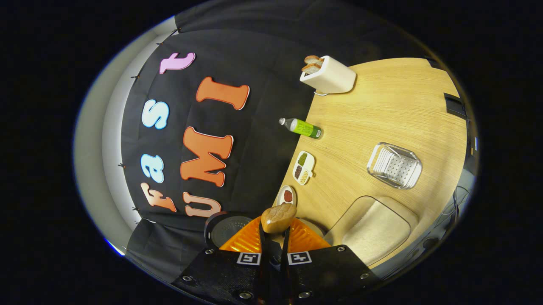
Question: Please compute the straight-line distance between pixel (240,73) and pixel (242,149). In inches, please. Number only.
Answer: 21.0

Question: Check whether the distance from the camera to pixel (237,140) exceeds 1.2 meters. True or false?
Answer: false

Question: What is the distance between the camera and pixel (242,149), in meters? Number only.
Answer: 0.805

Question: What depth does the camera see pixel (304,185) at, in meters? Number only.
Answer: 0.643

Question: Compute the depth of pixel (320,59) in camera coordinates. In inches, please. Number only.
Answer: 13.6

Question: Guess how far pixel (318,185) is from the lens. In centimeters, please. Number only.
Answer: 53.4

